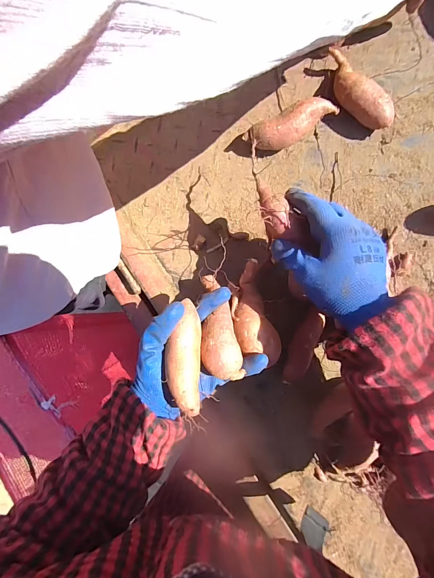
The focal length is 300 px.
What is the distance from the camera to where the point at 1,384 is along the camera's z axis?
0.537m

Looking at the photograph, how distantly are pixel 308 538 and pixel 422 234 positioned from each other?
409 millimetres

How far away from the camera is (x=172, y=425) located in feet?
1.028

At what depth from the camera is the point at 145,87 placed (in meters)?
0.122

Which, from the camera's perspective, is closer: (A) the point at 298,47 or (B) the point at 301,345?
(A) the point at 298,47

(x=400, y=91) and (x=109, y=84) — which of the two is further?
(x=400, y=91)

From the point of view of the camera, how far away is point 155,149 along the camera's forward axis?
44.1 cm

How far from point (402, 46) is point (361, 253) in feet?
1.086

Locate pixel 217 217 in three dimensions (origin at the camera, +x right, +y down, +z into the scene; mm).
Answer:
(0, -104, 431)

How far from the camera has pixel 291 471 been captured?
42.5 centimetres

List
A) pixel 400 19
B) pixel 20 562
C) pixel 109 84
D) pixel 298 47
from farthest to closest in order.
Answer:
pixel 400 19, pixel 20 562, pixel 298 47, pixel 109 84

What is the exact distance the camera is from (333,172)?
1.341 ft

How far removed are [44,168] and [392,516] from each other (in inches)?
16.84

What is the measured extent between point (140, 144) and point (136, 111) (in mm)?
357

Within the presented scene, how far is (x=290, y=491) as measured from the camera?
426mm

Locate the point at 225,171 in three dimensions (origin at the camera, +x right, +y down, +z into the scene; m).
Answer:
(0.012, -0.169, 0.429)

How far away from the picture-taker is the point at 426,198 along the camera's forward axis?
392mm

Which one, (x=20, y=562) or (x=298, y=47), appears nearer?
(x=298, y=47)

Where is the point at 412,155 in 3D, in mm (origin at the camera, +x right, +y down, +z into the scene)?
(258, -177, 393)

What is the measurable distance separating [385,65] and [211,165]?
26.2 centimetres

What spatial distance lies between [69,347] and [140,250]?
26.8 centimetres

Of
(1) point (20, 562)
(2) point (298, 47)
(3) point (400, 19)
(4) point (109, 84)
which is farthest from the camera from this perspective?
(3) point (400, 19)

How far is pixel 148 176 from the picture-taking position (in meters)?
0.446
